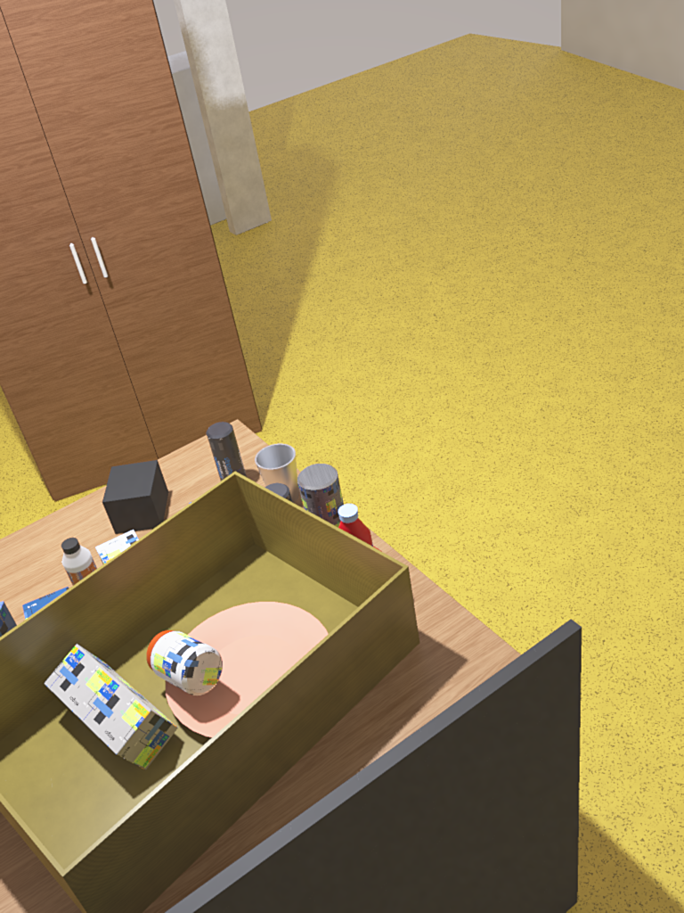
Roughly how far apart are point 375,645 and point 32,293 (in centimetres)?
166.9

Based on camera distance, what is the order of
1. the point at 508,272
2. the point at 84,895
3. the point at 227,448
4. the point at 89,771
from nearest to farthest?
the point at 84,895
the point at 89,771
the point at 227,448
the point at 508,272

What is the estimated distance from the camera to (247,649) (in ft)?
4.75

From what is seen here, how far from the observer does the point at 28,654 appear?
1366mm

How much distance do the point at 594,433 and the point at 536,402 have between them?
0.810 ft

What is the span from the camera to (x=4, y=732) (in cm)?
138.4

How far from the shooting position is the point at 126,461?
2.90m

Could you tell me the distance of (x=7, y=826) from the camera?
1.27 metres

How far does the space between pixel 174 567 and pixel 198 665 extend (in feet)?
0.82

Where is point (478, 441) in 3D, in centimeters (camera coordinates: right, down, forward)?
(42.9, -4.6, 280.6)

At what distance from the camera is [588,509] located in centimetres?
249.0

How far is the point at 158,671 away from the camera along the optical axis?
1356 mm

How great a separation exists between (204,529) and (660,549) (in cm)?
132.9

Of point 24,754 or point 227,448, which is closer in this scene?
point 24,754

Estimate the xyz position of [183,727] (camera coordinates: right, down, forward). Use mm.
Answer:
(-240, 408, 1352)

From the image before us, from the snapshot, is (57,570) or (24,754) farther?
(57,570)

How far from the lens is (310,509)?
1624 millimetres
